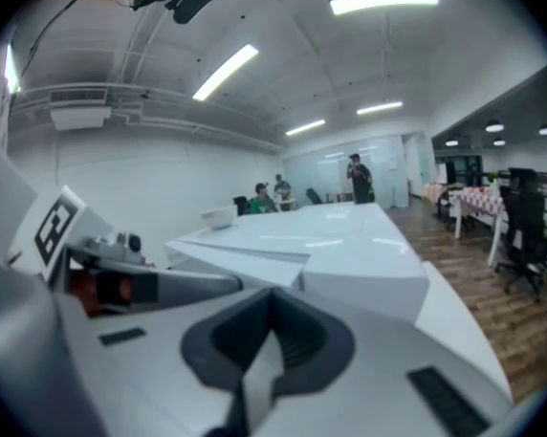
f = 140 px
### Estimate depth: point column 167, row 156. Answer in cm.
242.6

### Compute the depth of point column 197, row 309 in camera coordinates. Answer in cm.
6.0

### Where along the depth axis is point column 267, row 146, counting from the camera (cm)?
504.6

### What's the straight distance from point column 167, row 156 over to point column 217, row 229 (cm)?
320.5

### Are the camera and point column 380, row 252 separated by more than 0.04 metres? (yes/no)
Yes.

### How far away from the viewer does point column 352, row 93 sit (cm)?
301.1

